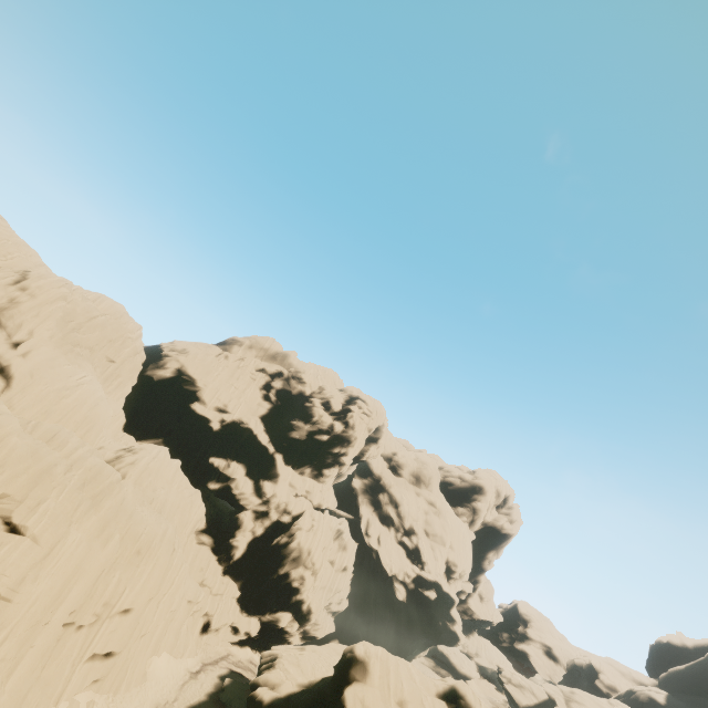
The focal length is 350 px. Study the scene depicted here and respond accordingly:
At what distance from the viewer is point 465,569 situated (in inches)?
2702

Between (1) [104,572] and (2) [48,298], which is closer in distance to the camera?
(1) [104,572]

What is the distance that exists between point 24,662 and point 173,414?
34.0 meters

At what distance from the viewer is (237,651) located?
135 ft

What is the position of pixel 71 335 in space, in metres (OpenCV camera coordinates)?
(-29.02, -1.87, 36.34)

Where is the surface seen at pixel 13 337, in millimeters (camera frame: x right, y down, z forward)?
(-29729, -1402, 30938)

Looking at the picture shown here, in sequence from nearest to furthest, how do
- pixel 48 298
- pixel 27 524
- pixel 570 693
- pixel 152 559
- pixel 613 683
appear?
pixel 27 524 → pixel 152 559 → pixel 48 298 → pixel 570 693 → pixel 613 683

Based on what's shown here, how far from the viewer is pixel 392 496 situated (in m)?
72.4

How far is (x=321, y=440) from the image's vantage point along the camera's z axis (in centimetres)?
5544

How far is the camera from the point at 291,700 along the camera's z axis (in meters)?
24.9

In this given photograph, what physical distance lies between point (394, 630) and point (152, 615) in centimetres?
4040

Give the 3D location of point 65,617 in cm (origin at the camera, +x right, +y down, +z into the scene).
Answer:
(-1811, 1658, 2225)

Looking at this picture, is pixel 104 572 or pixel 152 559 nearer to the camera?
pixel 104 572

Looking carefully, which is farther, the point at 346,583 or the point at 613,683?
the point at 613,683

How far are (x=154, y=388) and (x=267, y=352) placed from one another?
2218 centimetres

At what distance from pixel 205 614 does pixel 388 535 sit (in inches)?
1357

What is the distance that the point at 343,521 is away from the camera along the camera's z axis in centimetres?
6362

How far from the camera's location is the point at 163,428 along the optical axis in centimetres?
5075

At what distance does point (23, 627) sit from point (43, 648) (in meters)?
5.11

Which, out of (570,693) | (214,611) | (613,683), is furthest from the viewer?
(613,683)

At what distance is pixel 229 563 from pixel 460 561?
150ft

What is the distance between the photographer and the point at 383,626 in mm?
54938

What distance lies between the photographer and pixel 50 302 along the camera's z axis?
1330 inches
